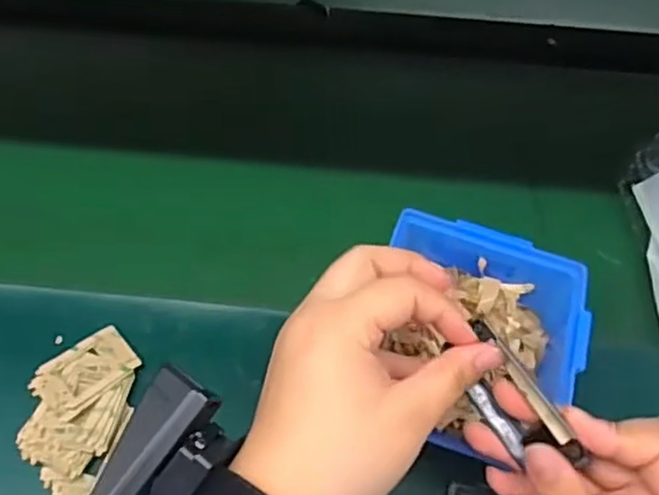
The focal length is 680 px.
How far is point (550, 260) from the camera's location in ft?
1.447

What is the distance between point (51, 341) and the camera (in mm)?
438

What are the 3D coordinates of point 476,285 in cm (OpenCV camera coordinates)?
(9.3, 2.3, 44.6)

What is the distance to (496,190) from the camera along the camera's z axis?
575 millimetres

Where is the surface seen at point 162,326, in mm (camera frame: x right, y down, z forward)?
(-112, 52, 451)

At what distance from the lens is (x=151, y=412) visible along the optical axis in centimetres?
29.7

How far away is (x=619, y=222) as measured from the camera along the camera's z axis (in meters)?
0.541

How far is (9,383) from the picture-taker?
41.3 cm

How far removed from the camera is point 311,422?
0.285 m

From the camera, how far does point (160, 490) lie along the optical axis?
11.17 inches

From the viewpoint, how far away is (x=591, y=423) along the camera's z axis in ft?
0.988

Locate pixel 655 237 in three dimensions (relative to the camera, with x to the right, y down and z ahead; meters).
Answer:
(0.233, -0.009, 0.506)
